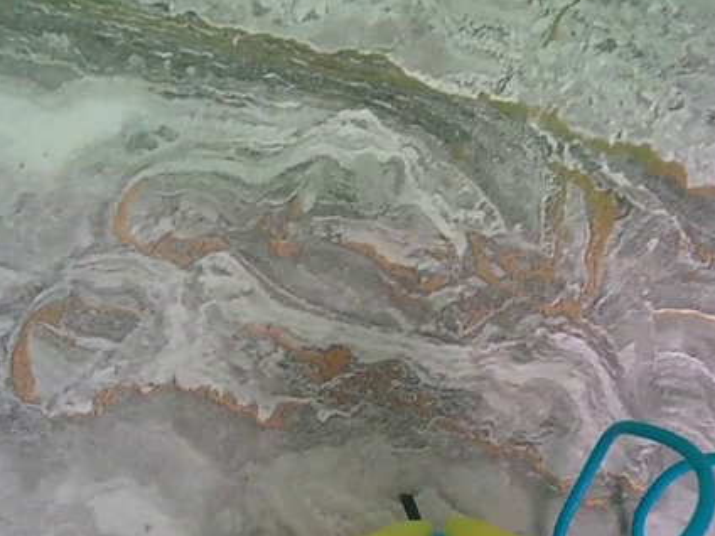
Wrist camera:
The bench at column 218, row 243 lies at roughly 105 mm from the camera.
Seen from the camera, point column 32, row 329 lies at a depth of 103 mm.
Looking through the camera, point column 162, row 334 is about 103 mm away.
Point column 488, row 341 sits 102 mm from the camera.
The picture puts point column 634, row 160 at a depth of 107 mm.
